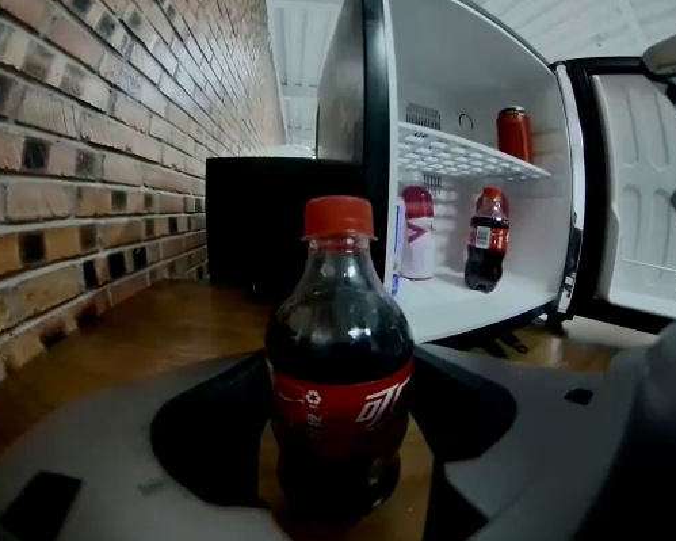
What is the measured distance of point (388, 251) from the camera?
16.0 cm

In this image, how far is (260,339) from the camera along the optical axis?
26.4 cm

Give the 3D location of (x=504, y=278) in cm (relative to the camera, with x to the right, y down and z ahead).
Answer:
(32.1, 2.3, 33.7)

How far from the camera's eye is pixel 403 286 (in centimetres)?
31.5

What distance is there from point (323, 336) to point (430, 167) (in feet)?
1.182

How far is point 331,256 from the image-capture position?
3.15 inches

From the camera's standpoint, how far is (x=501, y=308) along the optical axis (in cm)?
23.7

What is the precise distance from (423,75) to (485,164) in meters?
0.216

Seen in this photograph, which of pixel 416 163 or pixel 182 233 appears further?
pixel 182 233

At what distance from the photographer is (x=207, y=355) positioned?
0.217 meters

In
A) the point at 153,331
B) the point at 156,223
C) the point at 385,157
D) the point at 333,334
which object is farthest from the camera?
the point at 156,223

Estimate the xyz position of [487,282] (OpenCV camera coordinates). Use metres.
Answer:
(0.227, 0.023, 0.276)

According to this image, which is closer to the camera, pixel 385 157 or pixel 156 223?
pixel 385 157

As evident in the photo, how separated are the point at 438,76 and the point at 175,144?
65.0 cm

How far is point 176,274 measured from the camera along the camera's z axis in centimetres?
48.8

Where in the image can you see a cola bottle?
(338, 369)

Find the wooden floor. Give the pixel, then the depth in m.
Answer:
(152,338), 0.222 m

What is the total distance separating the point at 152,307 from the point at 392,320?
1.378ft

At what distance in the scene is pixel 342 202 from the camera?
79mm

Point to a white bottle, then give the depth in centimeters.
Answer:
(416,233), 31.8 centimeters
